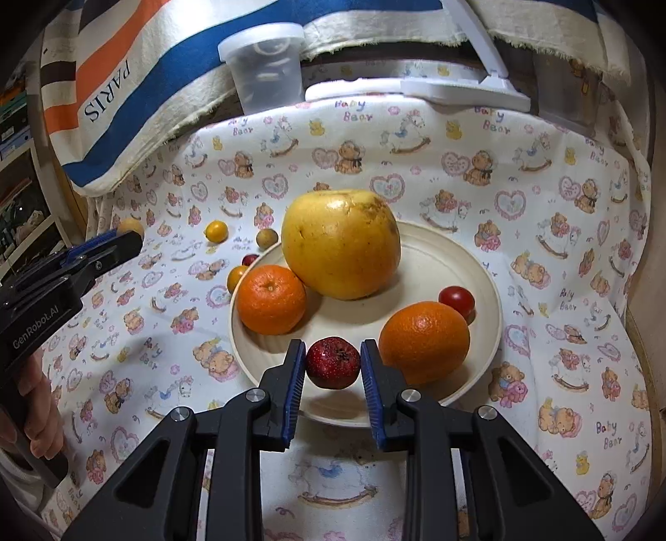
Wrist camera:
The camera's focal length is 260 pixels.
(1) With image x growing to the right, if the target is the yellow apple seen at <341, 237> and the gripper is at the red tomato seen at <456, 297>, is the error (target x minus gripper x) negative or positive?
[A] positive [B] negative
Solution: [B]
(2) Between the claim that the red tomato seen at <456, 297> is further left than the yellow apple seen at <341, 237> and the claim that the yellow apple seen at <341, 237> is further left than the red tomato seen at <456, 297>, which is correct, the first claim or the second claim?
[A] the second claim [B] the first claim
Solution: [A]
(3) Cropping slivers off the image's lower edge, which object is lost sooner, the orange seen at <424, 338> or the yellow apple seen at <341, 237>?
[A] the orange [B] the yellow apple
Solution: [A]
